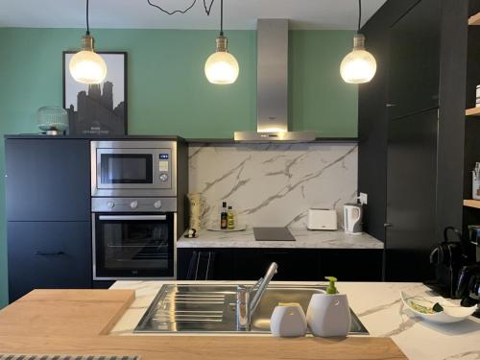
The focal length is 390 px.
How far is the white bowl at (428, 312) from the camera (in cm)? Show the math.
Endpoints: (400, 298), (476, 311)
True span ~ 28.0 cm
Span in the image = sqrt((476 - 400)**2 + (311 - 298)**2) = 77 px
Distance = focal length * true span / span in the image = 390 * 28.0 / 77 = 141.8 cm
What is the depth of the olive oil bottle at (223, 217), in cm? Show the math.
Endpoints: (223, 201), (223, 229)
True span ~ 24.3 cm
Span in the image = 229 - 201 = 28 px
Distance = focal length * true span / span in the image = 390 * 24.3 / 28 = 338.5 cm
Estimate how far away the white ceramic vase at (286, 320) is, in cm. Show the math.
Endpoints: (269, 321), (306, 321)
True span ~ 12.1 cm
Span in the image = 306 - 269 = 37 px
Distance = focal length * true span / span in the image = 390 * 12.1 / 37 = 127.5 cm
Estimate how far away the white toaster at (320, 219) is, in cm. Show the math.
Endpoints: (307, 219), (337, 219)
True span ~ 26.0 cm
Span in the image = 337 - 307 = 30 px
Distance = focal length * true span / span in the image = 390 * 26.0 / 30 = 338.0 cm
